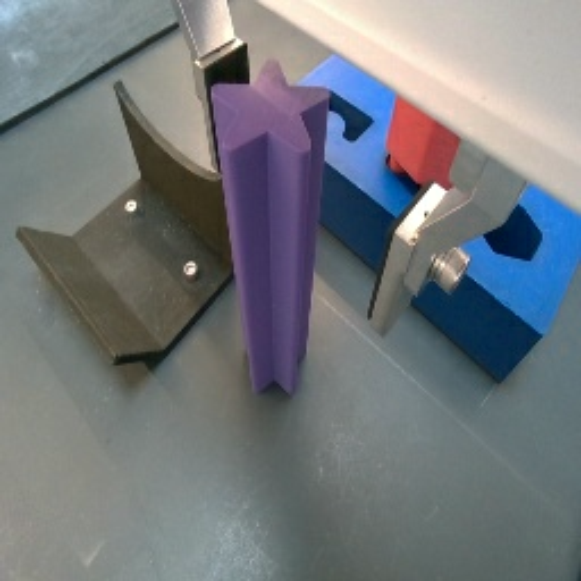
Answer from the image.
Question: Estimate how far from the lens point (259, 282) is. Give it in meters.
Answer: Approximately 0.168 meters.

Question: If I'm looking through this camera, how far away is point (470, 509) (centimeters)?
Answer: 20.5 centimeters from the camera.

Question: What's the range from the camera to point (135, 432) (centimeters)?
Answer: Roughly 22.3 centimeters from the viewpoint.

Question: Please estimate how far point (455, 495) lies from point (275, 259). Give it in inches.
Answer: The distance is about 6.1 inches.

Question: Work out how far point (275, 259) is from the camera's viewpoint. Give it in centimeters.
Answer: I'd estimate 15.9 centimeters.

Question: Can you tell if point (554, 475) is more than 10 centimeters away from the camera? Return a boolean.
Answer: True

